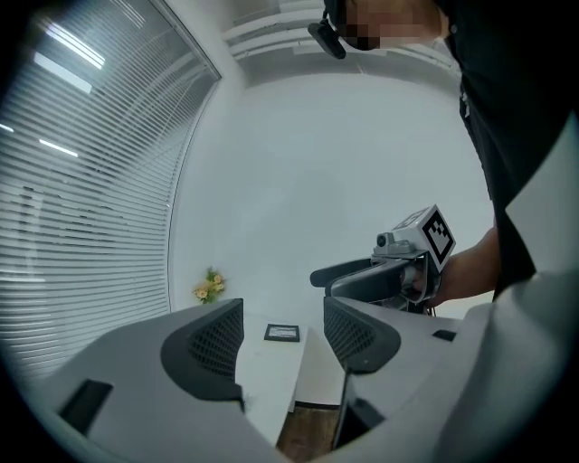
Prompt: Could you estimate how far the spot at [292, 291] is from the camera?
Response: Around 65.8 centimeters.

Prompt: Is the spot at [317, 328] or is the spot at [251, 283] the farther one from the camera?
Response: The spot at [251, 283].

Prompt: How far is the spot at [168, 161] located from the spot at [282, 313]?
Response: Around 95.8 centimeters.

